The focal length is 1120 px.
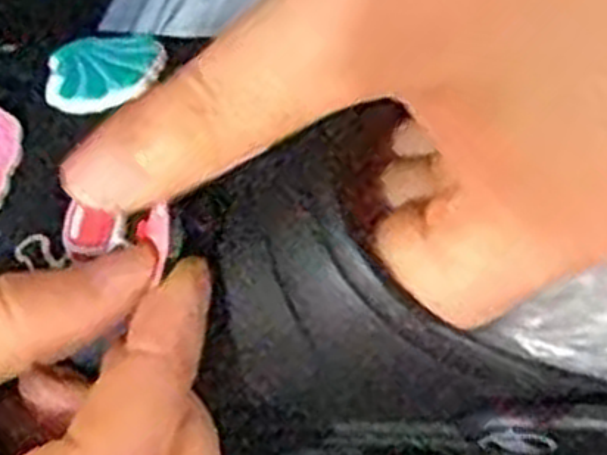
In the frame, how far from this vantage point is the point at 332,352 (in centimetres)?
20.4

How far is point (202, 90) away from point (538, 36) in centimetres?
5.1

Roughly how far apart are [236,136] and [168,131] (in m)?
0.011

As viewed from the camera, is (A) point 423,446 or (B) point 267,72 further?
(A) point 423,446

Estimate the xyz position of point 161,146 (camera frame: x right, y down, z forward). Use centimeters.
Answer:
(-2.3, -1.3, 18.0)

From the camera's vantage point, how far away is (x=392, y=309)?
194 mm

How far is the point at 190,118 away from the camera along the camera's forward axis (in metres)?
0.178

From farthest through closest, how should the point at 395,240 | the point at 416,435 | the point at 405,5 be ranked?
the point at 416,435
the point at 395,240
the point at 405,5

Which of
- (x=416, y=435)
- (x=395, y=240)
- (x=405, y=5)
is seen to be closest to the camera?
(x=405, y=5)

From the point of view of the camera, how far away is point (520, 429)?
0.688 ft

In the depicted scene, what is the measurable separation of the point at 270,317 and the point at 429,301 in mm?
29

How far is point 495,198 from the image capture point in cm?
17.7

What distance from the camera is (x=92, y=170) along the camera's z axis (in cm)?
18.2

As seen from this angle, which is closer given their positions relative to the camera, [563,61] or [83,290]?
[563,61]

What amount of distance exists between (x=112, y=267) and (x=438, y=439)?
0.068m

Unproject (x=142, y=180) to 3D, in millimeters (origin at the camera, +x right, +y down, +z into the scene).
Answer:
(-26, -8, 181)

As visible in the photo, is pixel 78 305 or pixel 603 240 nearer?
pixel 603 240

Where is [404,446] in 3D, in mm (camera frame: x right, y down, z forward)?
(19, 41, 216)

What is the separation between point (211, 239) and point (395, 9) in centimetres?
6.2

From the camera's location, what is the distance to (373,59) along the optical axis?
0.556 ft

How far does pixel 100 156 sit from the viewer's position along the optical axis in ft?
0.596

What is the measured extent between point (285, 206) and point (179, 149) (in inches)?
1.10

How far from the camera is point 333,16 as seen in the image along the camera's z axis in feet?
0.547
